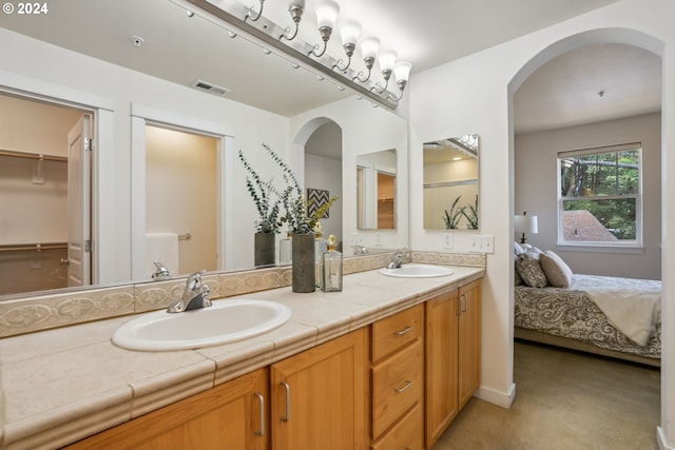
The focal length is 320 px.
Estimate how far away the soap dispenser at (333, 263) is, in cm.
147.1
